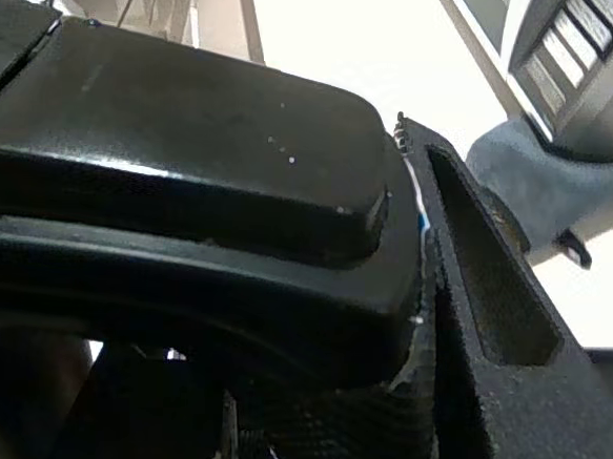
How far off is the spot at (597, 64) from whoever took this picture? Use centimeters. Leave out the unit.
58.1
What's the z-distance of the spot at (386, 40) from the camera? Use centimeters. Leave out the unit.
74.2
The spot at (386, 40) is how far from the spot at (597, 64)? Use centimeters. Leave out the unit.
23.7
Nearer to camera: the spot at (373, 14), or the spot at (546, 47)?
spot at (546, 47)
